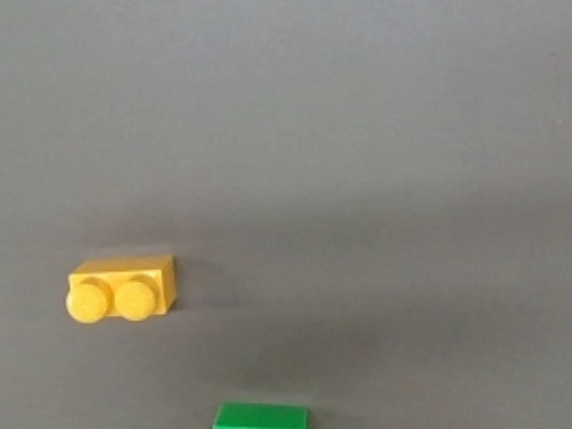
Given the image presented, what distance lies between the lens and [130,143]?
1.864 feet

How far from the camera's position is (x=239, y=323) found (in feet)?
1.943

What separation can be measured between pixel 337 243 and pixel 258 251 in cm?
5.5

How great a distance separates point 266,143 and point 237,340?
0.144 metres

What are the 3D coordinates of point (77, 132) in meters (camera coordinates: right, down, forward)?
(-0.143, -0.057, 0.569)

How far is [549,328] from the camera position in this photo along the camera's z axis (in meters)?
0.579

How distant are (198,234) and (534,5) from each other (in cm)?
27.5

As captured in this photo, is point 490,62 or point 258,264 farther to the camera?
point 258,264

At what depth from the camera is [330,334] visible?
590 mm

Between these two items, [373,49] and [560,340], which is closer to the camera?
[373,49]

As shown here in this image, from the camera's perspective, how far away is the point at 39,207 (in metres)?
0.582

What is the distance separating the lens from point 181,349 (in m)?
0.599

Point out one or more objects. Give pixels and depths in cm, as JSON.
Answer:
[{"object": "yellow block", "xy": [122, 289], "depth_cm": 53.6}]

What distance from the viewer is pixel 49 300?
1.959 feet

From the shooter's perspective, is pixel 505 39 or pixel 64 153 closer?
pixel 505 39

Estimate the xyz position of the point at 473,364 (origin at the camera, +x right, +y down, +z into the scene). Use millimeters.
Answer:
(133, 106, 588)

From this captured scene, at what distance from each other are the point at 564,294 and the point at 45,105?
0.382 m

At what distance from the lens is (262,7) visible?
542mm
